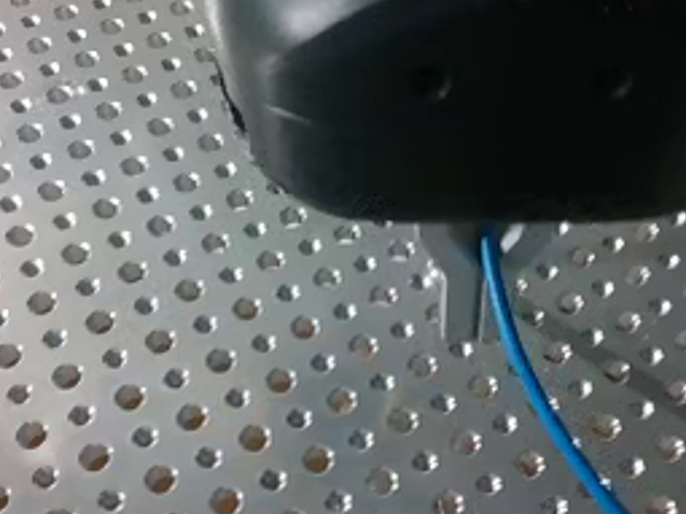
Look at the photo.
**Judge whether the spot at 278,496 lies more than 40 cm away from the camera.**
No.

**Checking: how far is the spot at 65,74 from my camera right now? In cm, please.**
32.4 cm.

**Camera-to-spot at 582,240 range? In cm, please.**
28.5 cm.

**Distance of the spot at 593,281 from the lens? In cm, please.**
27.7 cm.

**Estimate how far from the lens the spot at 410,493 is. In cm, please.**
23.7 cm.

